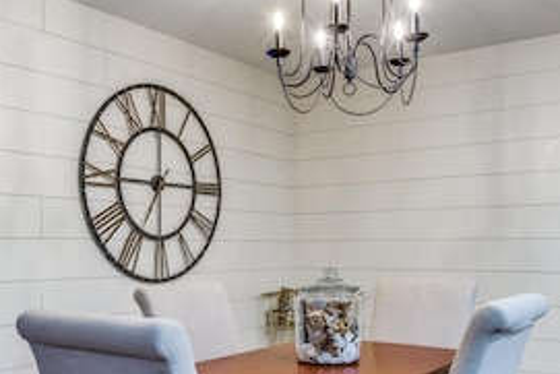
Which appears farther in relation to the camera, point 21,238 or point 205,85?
point 205,85

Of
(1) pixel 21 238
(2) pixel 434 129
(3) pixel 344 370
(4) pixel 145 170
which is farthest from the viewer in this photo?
(2) pixel 434 129

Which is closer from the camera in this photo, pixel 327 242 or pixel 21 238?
pixel 21 238

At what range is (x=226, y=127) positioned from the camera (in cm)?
425

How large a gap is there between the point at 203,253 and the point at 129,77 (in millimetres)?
1103

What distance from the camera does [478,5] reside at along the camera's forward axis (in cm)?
346

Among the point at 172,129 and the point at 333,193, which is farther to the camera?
the point at 333,193

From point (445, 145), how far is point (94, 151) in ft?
6.99

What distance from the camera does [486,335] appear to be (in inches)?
68.2

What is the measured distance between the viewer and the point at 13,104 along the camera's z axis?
2.94m

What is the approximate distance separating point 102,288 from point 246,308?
1.23 m

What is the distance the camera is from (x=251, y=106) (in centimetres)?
447

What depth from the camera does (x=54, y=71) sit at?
3153 mm

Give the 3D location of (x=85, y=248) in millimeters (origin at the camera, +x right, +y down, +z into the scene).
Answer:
(-970, 310, 3230)

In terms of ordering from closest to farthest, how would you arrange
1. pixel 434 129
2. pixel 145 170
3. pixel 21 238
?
pixel 21 238
pixel 145 170
pixel 434 129

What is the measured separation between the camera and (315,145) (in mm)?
4749

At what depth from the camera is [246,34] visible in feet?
12.5

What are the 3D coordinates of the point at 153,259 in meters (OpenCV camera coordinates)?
(-0.70, 0.40, 3.60)

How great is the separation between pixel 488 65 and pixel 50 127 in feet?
8.34

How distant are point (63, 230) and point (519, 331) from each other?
2.12m

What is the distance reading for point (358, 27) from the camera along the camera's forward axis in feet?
12.4

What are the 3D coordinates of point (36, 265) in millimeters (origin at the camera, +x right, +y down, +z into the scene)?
(-1128, 362, 2973)

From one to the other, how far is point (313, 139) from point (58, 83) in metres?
2.05
